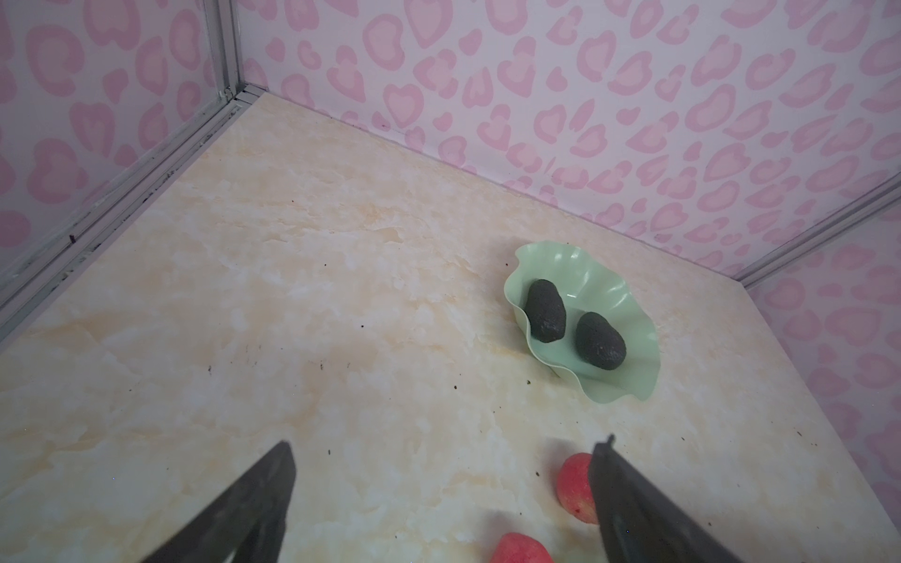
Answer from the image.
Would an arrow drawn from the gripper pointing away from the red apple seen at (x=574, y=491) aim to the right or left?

left

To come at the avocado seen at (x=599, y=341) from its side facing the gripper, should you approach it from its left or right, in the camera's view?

left

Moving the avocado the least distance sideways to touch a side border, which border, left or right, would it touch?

right

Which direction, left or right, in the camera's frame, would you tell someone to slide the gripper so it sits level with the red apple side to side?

right

